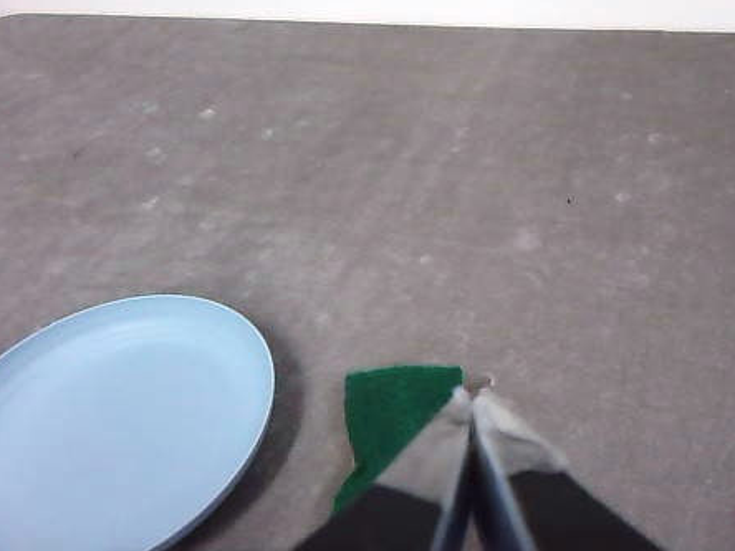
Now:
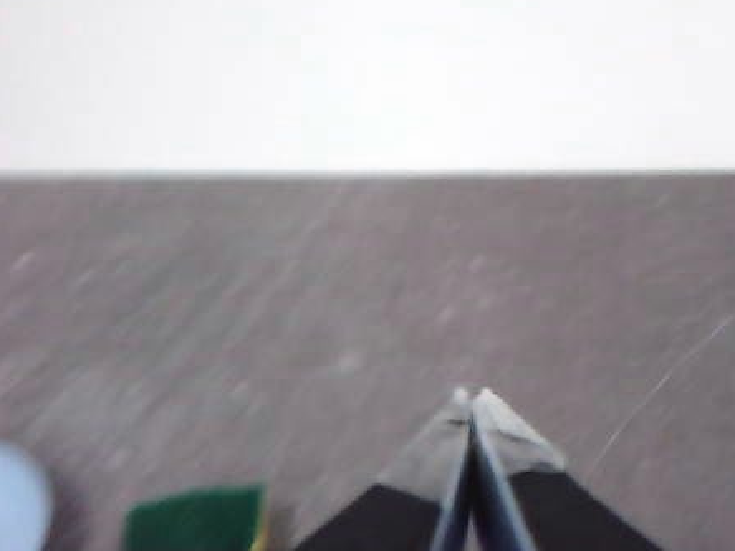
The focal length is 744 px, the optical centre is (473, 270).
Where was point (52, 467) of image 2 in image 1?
[265, 322]
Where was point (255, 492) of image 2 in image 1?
[453, 371]
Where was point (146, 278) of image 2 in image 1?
[325, 138]
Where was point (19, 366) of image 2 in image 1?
[222, 221]
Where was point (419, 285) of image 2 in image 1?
[593, 161]
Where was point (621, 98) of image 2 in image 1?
out of view
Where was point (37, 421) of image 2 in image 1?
[245, 276]
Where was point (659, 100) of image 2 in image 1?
out of view
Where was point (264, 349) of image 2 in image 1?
[443, 221]
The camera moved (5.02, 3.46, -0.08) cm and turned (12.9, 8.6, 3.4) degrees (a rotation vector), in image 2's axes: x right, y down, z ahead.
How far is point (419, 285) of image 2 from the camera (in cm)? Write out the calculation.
Match in image 1: (593, 161)
Lens distortion: small
Corrected for the turn = (593, 161) rotated by (-12.9, -8.6, -3.4) degrees = (478, 326)
Parallax in x = 478 − 419 = 59 px
Pixels from centre = 478 − 473 = 5 px
Depth = (focal length × move right − pixels from centre × move ahead) ÷ parallax = (744 × 5.02 − 5 × (-0.08)) ÷ 59 = (3734.88 − (-0.4)) ÷ 59 = 3735.28 ÷ 59 = 63.3 cm
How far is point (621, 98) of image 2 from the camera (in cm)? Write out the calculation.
Match in image 1: out of view, so can't triangulate
Depth ≈ 77.7 cm
